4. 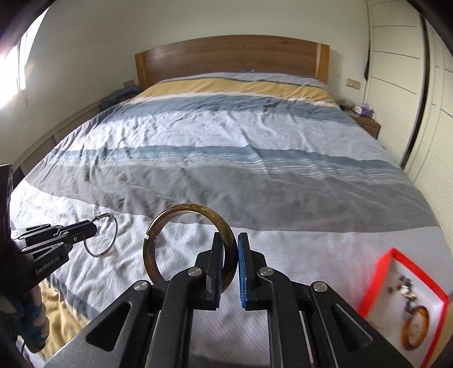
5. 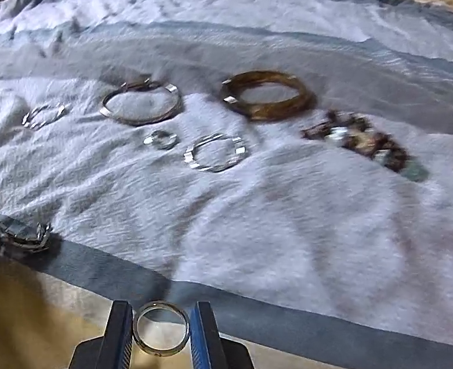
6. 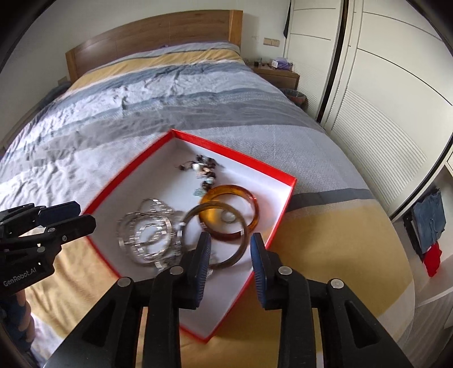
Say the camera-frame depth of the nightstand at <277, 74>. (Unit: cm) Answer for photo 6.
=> The camera is 122.0 cm from the nightstand at <277, 74>.
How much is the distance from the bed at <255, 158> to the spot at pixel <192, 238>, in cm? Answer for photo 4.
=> Close to 23.3 cm.
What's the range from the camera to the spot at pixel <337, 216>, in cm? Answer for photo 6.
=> Maybe 20.9 cm.
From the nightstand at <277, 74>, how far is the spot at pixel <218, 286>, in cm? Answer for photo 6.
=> About 160.4 cm, straight-line.
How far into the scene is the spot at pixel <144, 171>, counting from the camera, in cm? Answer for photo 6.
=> Somewhere near 23.5 cm.
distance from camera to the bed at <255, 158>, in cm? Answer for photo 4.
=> The bed at <255, 158> sits about 38.6 cm away.
